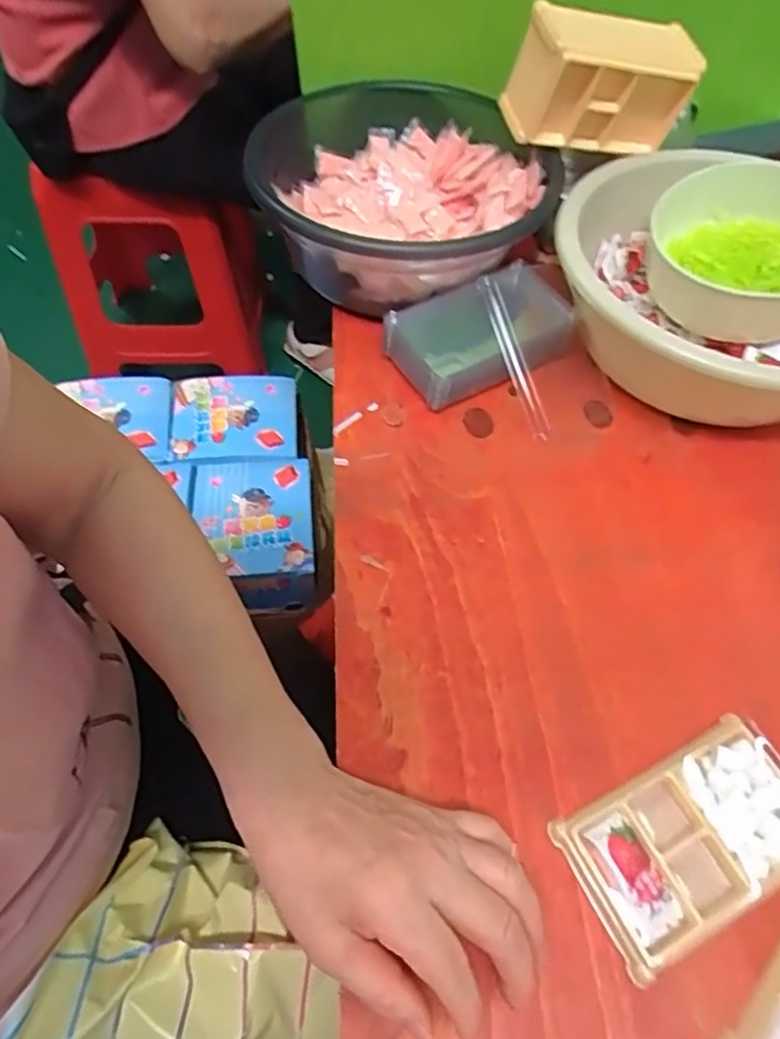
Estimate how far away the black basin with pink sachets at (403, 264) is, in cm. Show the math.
Endpoints: (245, 183), (563, 183)
Actual span ≈ 29.2 cm
Span in pixels = 563 - 245 = 318 px
Focal length ≈ 630 px
Distance = focal length × actual span / span in pixels = 630 × 29.2 / 318 = 57.8 cm
